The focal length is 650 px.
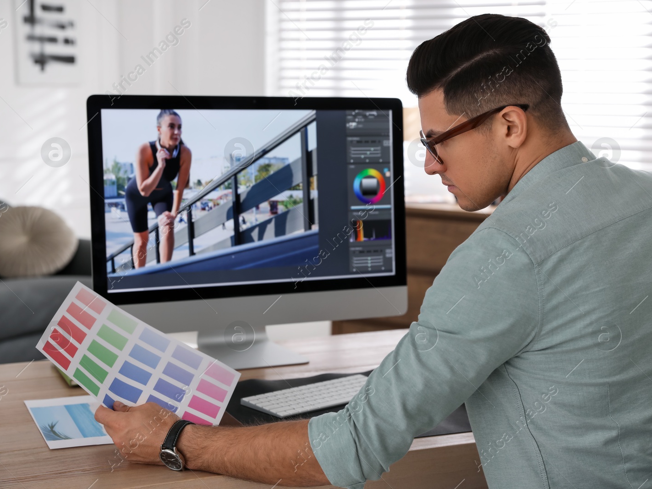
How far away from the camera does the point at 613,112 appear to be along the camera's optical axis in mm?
2814

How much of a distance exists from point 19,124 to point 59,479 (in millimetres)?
3276

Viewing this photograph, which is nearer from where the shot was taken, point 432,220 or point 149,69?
point 432,220

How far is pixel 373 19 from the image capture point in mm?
3648

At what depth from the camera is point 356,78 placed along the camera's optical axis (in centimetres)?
374

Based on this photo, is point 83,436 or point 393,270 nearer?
point 83,436

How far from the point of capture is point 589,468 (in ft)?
2.77

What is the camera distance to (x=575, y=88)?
2.85 m

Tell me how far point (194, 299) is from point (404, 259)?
0.52 metres

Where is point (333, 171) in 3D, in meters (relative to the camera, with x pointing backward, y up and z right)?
(-1.52, 0.17, 0.02)

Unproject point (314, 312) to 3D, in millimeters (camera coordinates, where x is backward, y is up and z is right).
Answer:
(-1517, -159, -28)

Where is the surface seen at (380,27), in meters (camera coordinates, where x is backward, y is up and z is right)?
(-3.61, 1.22, 0.31)

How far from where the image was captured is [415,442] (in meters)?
1.10

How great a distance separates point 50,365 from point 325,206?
0.71m

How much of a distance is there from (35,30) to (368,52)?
1909mm

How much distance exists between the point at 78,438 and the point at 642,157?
2569 millimetres

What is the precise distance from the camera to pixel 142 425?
99 centimetres

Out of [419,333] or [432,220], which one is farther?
[432,220]

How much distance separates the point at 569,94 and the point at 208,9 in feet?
7.39

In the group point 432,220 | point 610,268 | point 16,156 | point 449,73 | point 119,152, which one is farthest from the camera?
point 16,156

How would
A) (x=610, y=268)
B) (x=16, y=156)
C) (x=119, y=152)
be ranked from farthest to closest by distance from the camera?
(x=16, y=156), (x=119, y=152), (x=610, y=268)

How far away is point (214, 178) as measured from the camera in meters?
1.42

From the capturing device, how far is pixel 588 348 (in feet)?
2.70
